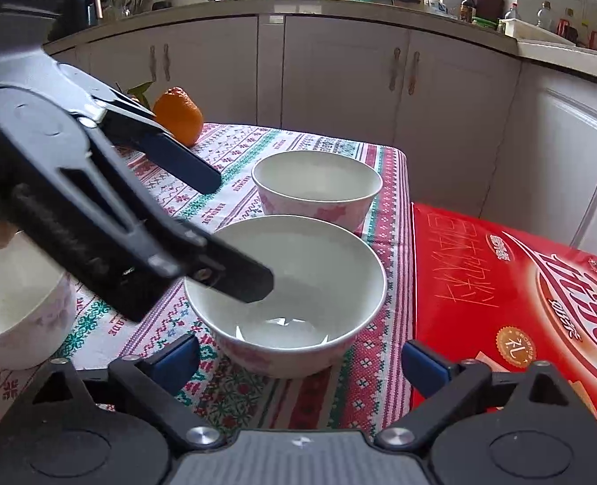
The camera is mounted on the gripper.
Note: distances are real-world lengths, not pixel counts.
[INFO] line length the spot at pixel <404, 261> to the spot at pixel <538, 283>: 6.1 in.
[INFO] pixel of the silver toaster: Can't see any silver toaster.
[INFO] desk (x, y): <233, 159>
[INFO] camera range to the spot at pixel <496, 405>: 2.9 in.
